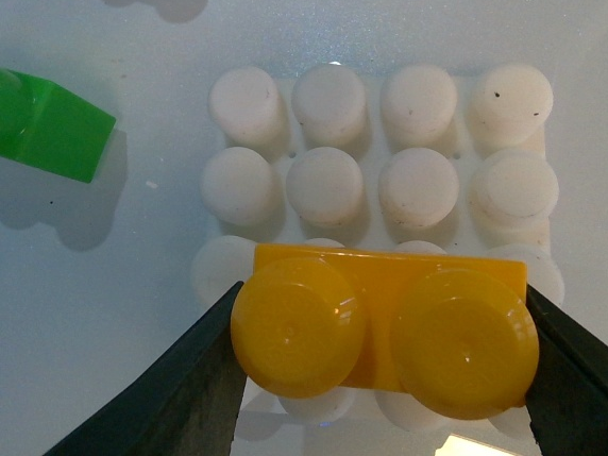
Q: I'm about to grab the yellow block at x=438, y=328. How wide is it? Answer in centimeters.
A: Around 2.8cm
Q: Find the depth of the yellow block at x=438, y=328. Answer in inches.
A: Around 2.9in
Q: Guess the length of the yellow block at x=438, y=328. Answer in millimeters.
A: Around 55mm
